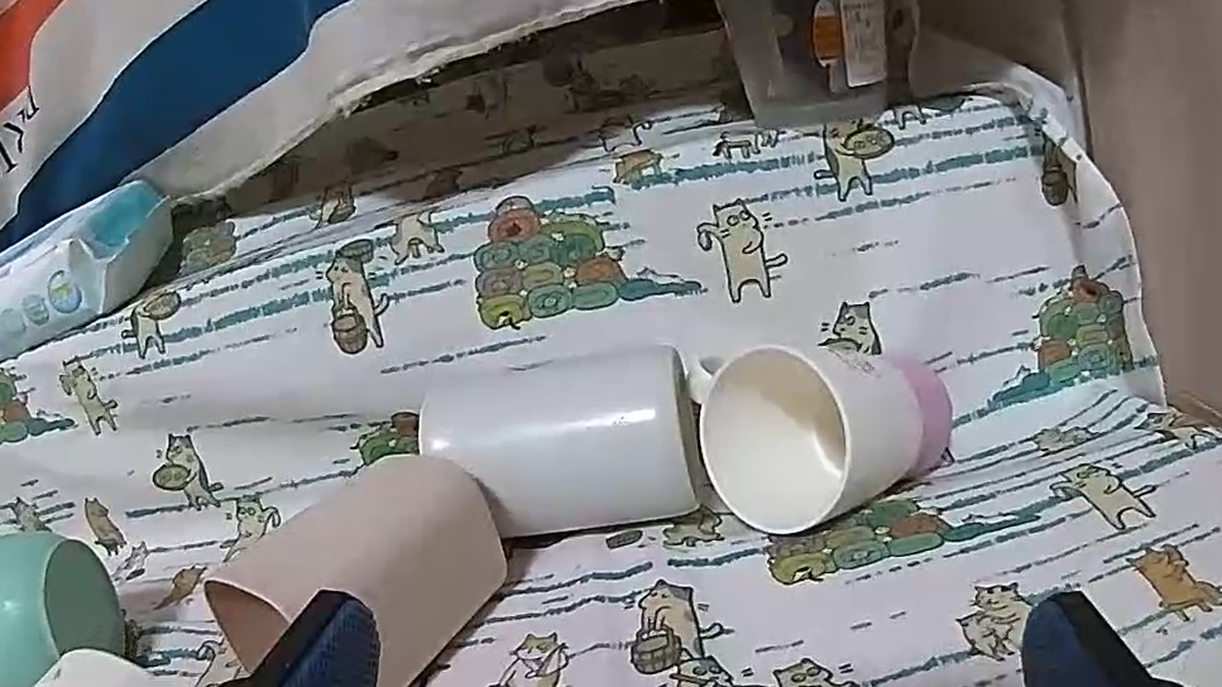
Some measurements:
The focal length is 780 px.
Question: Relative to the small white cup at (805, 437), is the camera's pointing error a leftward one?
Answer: Yes

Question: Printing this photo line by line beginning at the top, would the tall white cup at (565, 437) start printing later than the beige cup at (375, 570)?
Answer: No

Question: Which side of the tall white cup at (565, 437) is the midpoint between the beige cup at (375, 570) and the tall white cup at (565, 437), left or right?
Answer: Left

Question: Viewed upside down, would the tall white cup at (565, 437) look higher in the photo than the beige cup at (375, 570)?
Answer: No

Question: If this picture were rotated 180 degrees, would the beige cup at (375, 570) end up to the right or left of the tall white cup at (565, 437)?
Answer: Right

